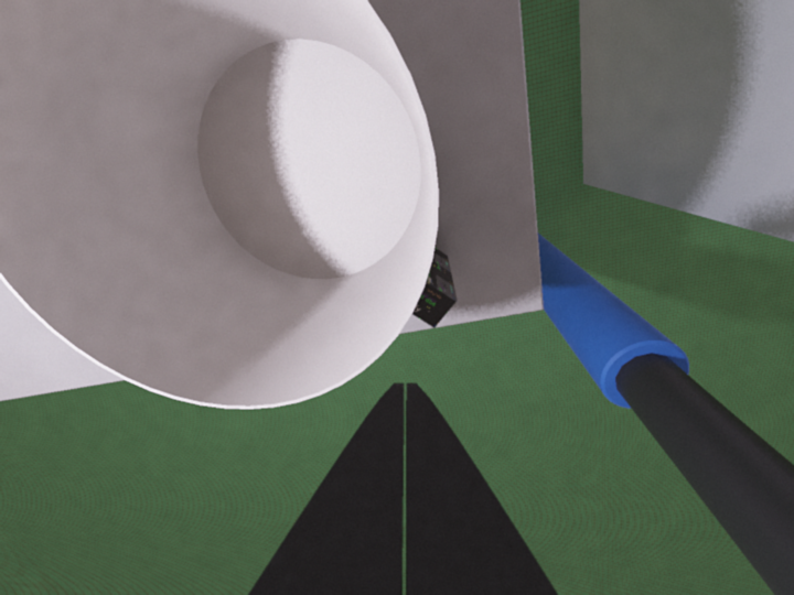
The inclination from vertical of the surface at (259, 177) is 90 deg.
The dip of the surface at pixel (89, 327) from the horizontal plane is 90 deg.
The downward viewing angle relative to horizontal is 66 deg.
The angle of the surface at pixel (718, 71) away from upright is 0 deg.
